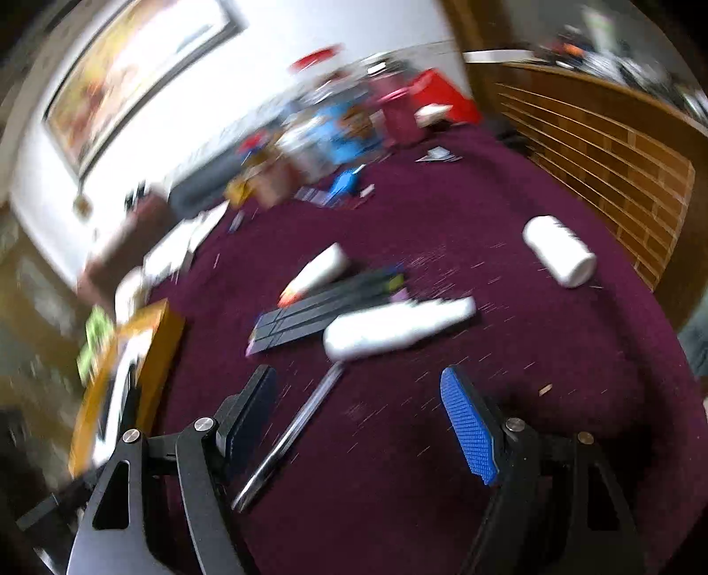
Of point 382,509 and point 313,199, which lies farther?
point 313,199

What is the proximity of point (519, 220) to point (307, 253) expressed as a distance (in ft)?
0.794

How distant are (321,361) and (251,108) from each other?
1.786 meters

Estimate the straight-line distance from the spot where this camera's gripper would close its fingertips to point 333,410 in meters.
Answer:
0.071

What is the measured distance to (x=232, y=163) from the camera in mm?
1354

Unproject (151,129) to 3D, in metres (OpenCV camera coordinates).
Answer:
(-1.449, -1.205, 1.224)

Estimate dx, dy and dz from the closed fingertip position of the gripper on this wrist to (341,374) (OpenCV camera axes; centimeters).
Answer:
(-1.2, 2.0, 7.1)

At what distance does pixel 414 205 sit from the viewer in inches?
12.00

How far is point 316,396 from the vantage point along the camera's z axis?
0.638 feet

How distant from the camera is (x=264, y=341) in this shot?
235mm

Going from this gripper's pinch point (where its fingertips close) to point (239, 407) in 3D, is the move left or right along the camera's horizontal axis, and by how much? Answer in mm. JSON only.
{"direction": "left", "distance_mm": 40}

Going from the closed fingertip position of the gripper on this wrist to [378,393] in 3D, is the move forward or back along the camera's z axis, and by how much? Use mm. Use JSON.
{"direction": "forward", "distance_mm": 50}

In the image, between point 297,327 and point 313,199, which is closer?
point 297,327

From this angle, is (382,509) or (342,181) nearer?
(382,509)

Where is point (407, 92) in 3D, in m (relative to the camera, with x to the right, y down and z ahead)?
(0.087, -0.346, 0.353)

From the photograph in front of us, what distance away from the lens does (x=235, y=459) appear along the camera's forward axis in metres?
0.066

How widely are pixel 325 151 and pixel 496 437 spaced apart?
0.493m

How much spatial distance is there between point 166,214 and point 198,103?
824mm

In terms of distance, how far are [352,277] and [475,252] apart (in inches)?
4.50

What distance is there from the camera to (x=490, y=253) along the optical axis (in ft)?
0.712

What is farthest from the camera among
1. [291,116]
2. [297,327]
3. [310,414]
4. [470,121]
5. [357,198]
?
[470,121]

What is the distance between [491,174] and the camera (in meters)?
0.282

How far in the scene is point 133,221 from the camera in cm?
126.2

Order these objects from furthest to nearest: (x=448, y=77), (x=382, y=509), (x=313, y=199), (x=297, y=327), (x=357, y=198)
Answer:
(x=448, y=77) > (x=313, y=199) > (x=357, y=198) > (x=297, y=327) > (x=382, y=509)

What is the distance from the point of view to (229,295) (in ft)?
1.109

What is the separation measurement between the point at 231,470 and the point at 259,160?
48.2 centimetres

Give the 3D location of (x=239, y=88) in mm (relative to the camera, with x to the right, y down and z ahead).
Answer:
(-724, -1317, 1203)
